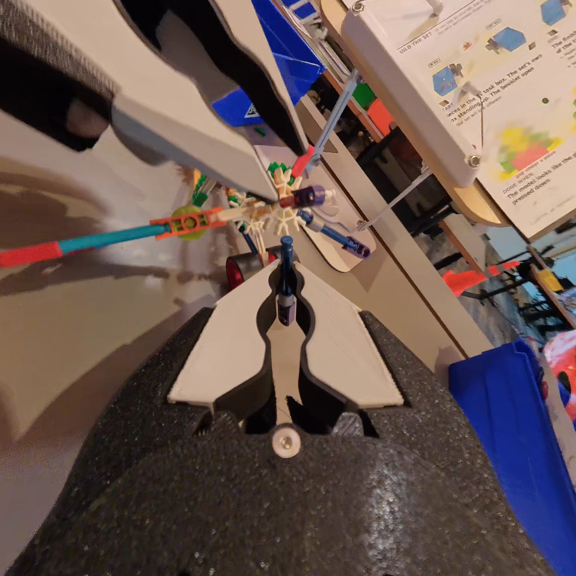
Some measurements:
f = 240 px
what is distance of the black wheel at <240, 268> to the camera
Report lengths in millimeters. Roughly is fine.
Approximately 186 millimeters

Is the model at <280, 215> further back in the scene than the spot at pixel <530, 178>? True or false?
False

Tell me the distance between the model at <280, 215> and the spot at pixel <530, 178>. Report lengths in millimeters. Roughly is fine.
Approximately 266 millimeters

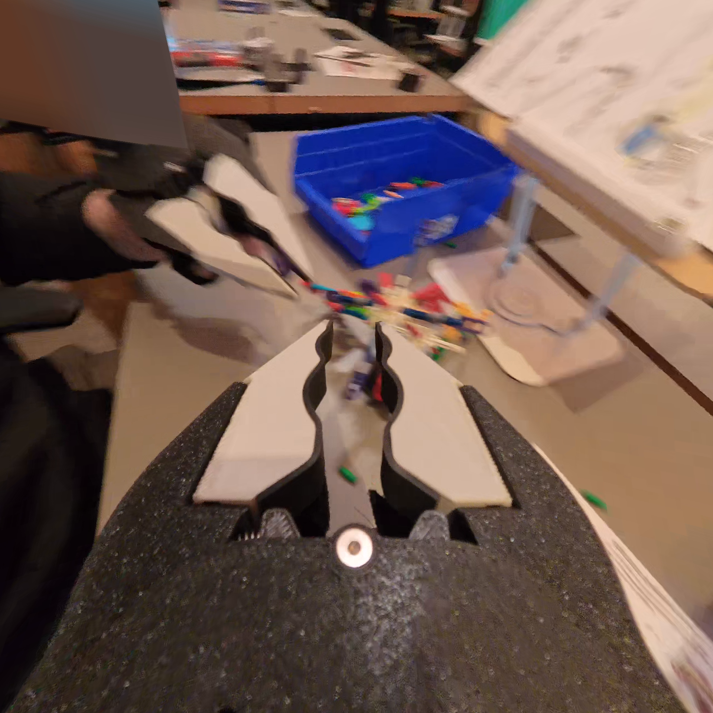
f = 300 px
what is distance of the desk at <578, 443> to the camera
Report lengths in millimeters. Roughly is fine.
Approximately 292 millimeters

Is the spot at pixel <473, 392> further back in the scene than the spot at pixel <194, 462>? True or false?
True

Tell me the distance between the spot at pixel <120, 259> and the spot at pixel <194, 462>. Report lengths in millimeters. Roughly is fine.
Approximately 331 millimeters

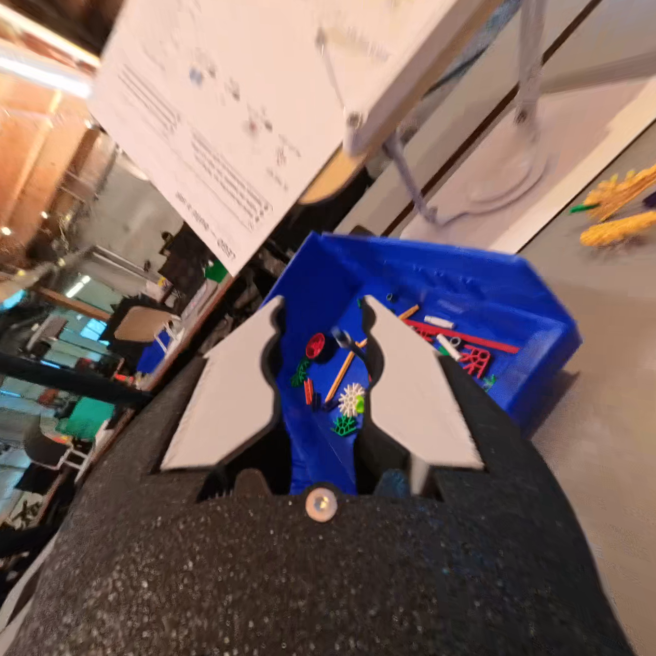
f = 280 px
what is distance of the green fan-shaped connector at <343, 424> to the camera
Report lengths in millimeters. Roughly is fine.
Approximately 296 millimeters

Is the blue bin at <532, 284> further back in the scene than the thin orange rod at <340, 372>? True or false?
False

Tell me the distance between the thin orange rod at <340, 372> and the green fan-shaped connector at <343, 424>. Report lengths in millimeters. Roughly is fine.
Approximately 64 millimeters

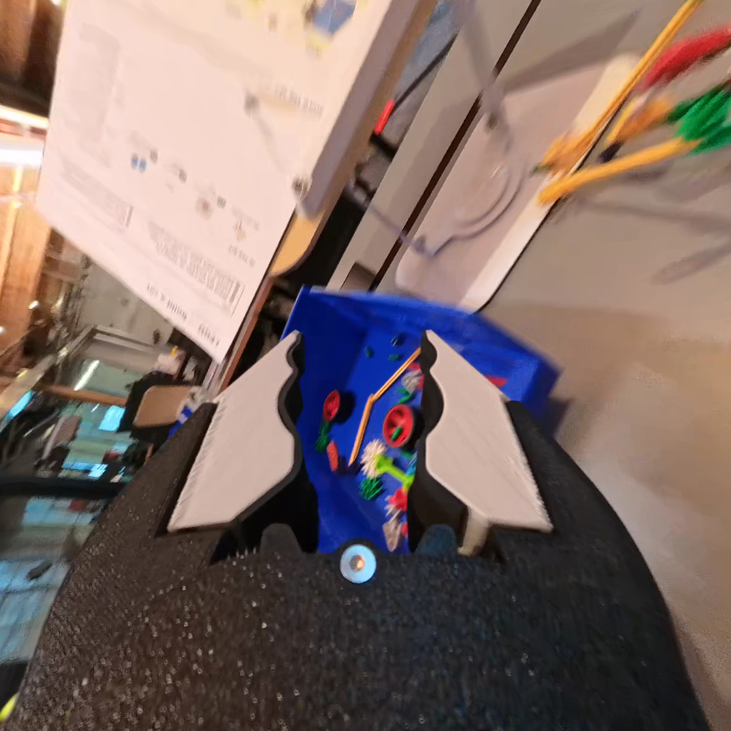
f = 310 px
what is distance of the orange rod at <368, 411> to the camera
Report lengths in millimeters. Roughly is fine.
Approximately 361 millimeters

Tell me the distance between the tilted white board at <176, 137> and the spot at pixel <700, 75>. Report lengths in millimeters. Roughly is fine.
Approximately 374 millimeters

